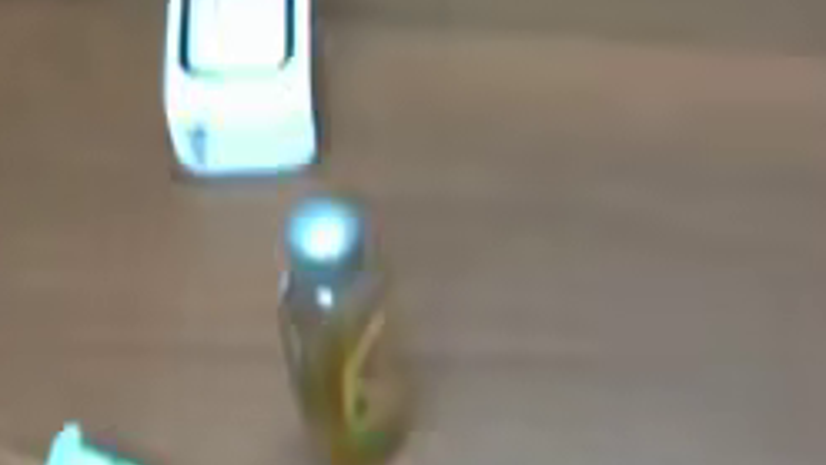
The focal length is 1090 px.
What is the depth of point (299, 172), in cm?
68.4
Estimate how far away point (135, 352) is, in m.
0.61
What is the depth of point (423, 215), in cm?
64.4
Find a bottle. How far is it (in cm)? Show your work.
Pixel: (349, 386)
Endpoints: (284, 347), (389, 325)
Span in pixels = sqrt((389 - 284)^2 + (347 - 325)^2) = 107 px
Actual span: about 4.6 cm
Distance from the camera = focal length * actual span / span in pixels = 1090 * 4.6 / 107 = 46.9 cm
